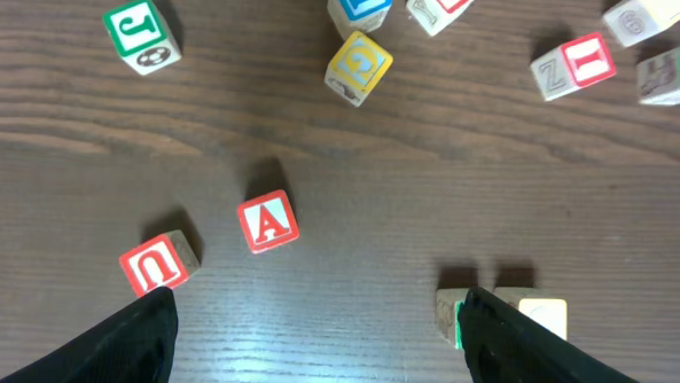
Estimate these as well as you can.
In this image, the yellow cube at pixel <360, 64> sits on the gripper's right.
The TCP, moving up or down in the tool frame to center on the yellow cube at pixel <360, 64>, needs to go 0.034 m up.
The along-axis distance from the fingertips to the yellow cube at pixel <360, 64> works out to 0.161 m.
